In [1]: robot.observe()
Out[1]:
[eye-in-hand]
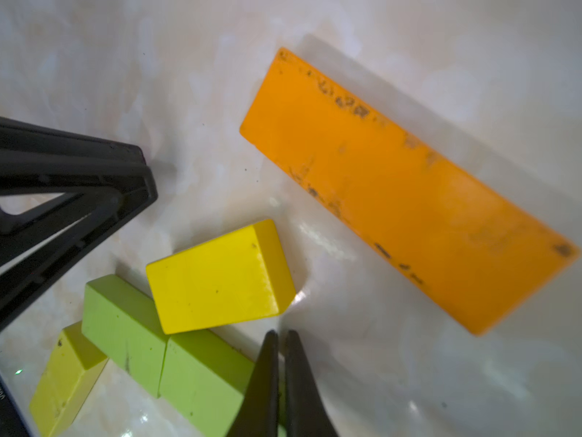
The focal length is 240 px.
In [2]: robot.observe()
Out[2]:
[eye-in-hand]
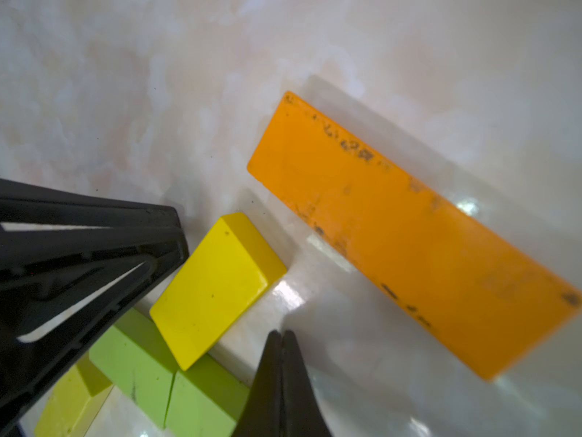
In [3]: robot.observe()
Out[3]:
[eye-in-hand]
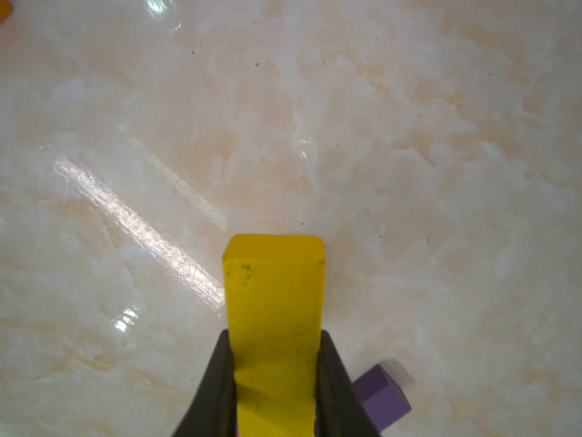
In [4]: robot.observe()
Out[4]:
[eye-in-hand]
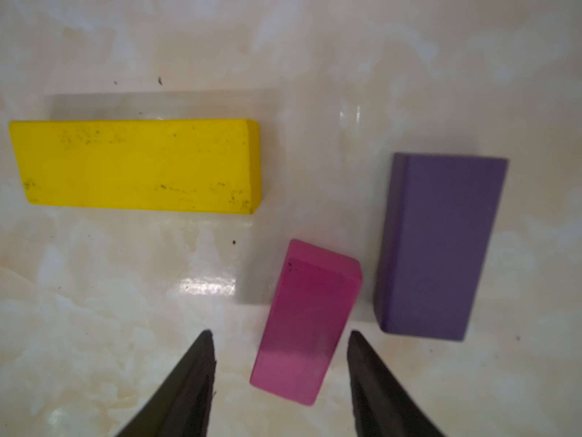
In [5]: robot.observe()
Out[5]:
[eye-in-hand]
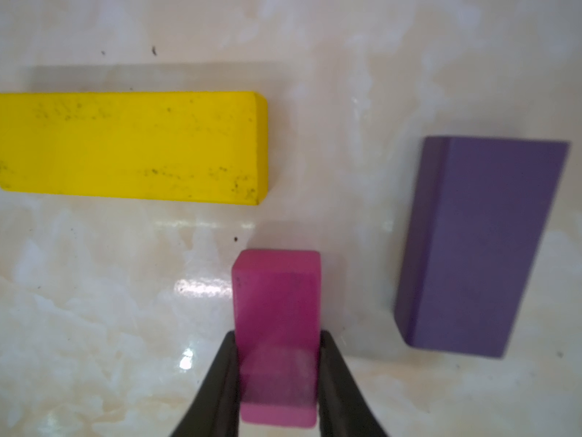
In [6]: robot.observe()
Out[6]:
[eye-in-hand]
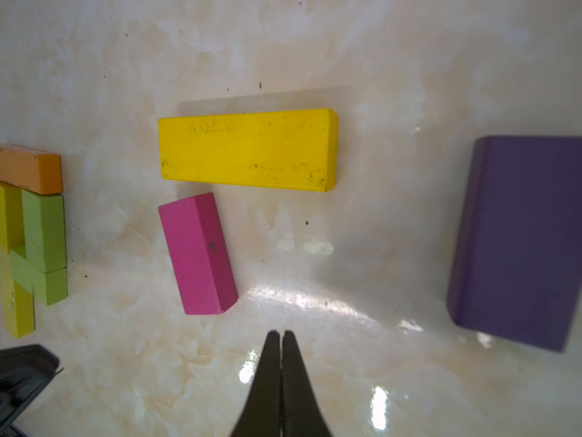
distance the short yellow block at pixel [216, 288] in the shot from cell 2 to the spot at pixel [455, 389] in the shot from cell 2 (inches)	3
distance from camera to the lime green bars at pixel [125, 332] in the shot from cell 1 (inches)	5
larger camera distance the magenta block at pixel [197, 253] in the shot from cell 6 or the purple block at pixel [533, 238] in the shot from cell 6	magenta block
